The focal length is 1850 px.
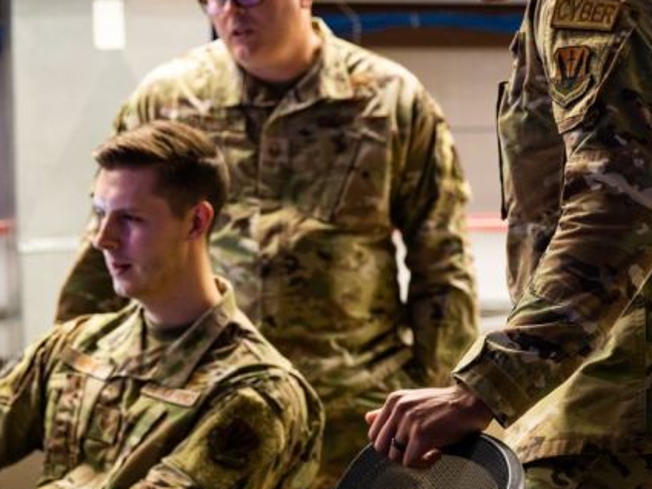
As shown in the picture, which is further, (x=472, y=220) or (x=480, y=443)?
(x=472, y=220)

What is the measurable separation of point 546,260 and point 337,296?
1.47 metres

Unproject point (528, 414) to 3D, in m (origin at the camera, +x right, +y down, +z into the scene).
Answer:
(0.23, 0.20, 2.14)

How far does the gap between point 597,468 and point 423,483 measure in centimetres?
31

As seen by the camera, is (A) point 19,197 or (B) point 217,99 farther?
(A) point 19,197

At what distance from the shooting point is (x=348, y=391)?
3.35 metres

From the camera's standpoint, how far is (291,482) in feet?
8.23

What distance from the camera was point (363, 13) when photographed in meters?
6.26

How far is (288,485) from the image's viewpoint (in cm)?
251

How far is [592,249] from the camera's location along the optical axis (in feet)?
6.15

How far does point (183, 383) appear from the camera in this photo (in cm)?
254

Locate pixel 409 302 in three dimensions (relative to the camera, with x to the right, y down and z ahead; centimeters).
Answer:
(16, 11, 343)

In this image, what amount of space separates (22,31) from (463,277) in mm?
2261

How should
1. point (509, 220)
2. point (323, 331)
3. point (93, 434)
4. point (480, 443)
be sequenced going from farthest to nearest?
point (323, 331)
point (93, 434)
point (509, 220)
point (480, 443)

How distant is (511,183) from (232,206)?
1.33 meters

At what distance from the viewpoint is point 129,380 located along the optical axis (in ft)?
8.56

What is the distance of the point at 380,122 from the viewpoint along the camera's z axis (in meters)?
3.37

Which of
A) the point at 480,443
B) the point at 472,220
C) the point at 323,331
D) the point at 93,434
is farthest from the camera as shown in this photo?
the point at 472,220

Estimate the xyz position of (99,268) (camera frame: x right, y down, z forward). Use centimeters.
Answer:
(-40, 4, 324)

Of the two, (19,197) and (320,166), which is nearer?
(320,166)

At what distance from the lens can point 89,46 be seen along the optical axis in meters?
5.23

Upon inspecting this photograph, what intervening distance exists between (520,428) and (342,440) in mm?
1230

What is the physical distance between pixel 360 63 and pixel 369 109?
0.11 metres
